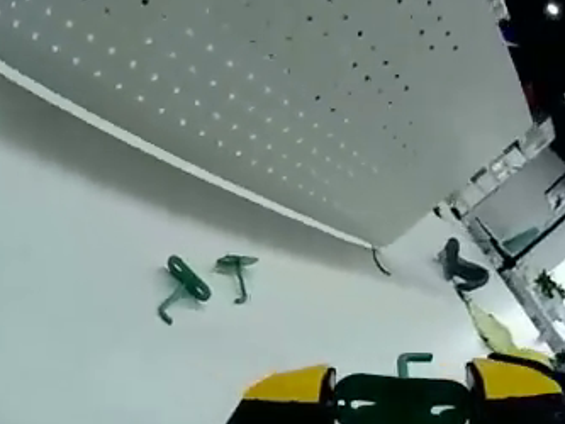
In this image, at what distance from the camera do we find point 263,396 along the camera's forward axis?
8.8 cm

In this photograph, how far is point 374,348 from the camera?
0.412 m

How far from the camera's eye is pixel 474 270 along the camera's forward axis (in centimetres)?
91.7

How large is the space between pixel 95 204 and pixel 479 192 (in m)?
4.992

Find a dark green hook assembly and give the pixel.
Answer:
(402, 407)

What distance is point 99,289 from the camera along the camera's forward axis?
0.225m

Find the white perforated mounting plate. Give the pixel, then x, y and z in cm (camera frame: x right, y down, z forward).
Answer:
(233,4), at (-5.4, -17.4, 27.2)

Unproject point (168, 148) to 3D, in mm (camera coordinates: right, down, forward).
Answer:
(-124, -64, 367)

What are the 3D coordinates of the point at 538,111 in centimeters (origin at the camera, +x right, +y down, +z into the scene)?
(353.2, -146.4, 397.0)

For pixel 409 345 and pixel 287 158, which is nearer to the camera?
pixel 287 158

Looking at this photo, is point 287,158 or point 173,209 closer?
point 173,209

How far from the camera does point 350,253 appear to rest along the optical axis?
0.562 metres

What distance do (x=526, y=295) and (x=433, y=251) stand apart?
2528 millimetres

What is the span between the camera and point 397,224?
23.90 inches

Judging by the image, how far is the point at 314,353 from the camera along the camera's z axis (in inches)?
13.27

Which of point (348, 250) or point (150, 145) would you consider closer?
point (150, 145)

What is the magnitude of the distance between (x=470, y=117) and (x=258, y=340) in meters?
0.407

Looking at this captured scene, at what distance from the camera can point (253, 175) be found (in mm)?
430

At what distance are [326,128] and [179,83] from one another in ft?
0.580
